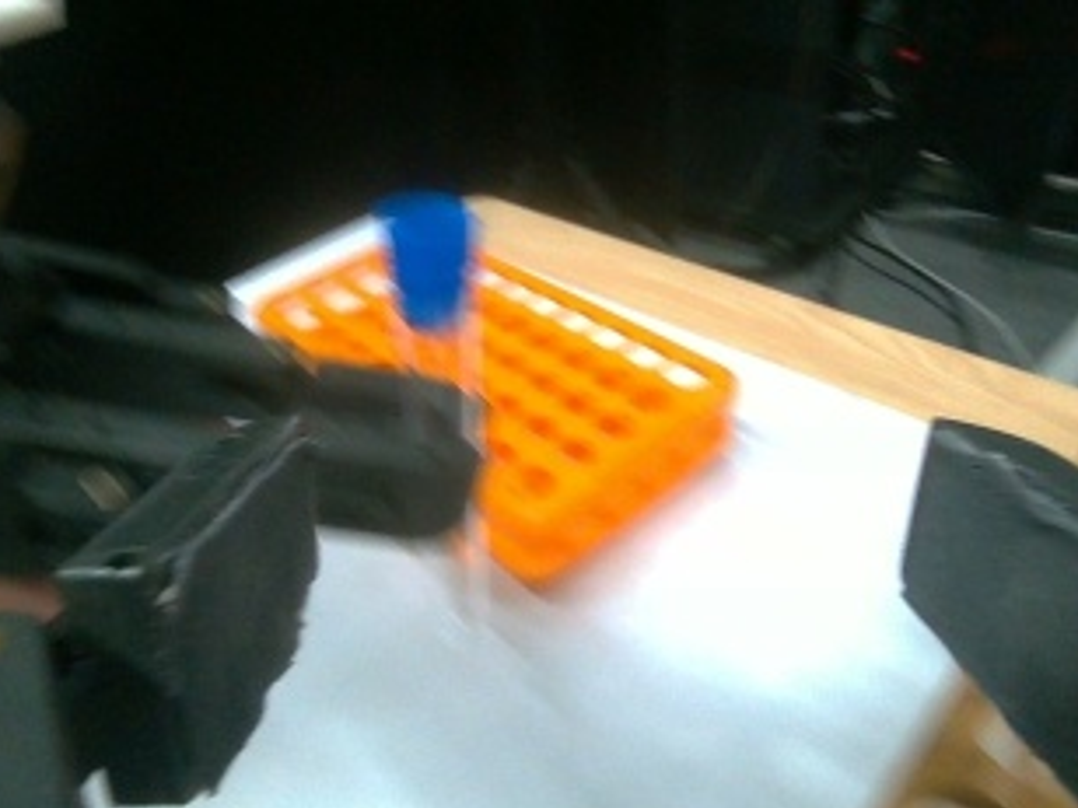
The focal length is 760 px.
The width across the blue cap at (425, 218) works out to 1.3 centimetres.
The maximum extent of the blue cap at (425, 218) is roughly 2.2 centimetres.
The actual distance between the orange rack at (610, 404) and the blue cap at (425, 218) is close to 20.3 centimetres.
